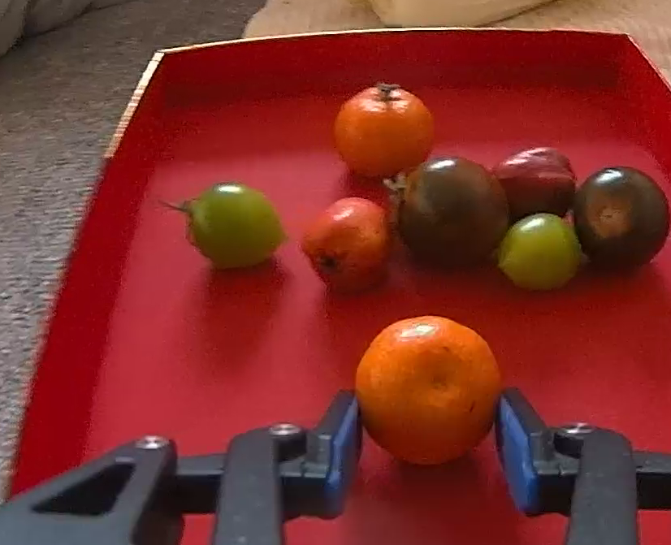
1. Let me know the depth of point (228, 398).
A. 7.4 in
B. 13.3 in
A
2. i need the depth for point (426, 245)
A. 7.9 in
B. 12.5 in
A
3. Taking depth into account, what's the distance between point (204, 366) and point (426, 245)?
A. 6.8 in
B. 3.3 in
B
